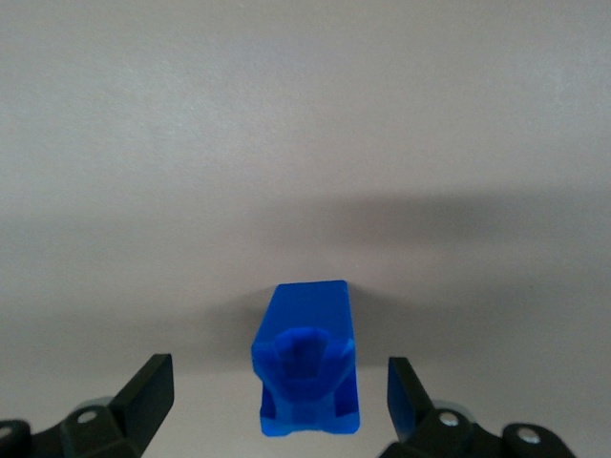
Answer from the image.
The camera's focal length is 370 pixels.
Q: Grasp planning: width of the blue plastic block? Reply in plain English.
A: Close to 44 mm.
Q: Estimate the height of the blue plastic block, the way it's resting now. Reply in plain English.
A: It stands 86 mm high.
